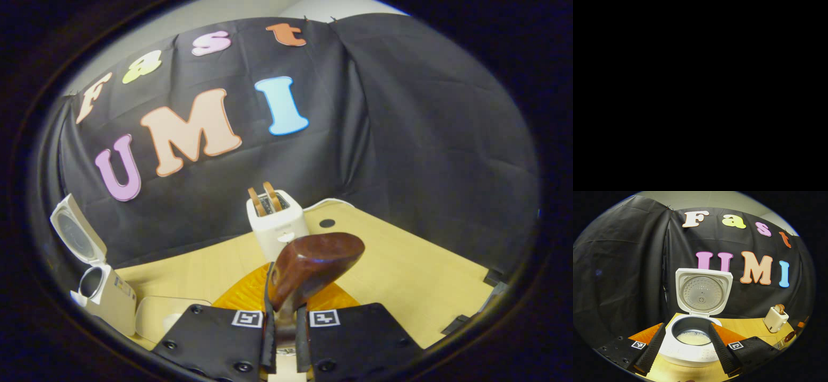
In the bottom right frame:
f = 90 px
Is the distance from the camera to the white rice cooker seen at 688,352 smaller than the distance from the camera to the dark inner pot seen at 691,326? (Y/N) Y
What distance separates the spot at 730,336 from the camera (cm)? Leave out the unit. 9.0
Tell me the distance between the camera and the spot at 629,256. Report lengths in cm. Leave out the unit. 34.9
In this picture, how far from the camera is the spot at 661,268 (cm)? Leave out the unit. 63.5
How far are the spot at 629,256 and the spot at 661,268 from each other (cm)? Leave out the unit. 30.7
depth from camera for the spot at 732,271
Report lengths in cm. Leave out the unit. 64.4
Answer this for the image: the spot at 678,240 closer to the camera than the spot at 725,288? (Y/N) N
